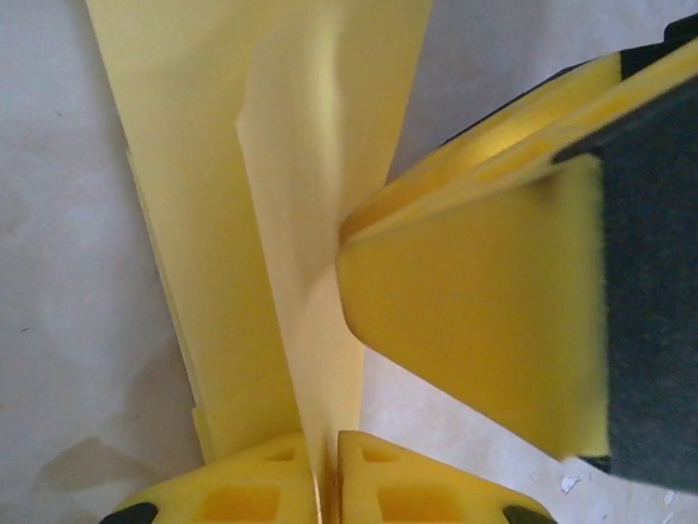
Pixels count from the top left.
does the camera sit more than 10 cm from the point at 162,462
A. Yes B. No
B.
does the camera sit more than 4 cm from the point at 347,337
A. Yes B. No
A.
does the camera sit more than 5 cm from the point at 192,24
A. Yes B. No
A.
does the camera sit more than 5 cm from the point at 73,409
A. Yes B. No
A.
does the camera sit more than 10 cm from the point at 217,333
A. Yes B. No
B.
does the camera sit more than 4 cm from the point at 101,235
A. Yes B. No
A.
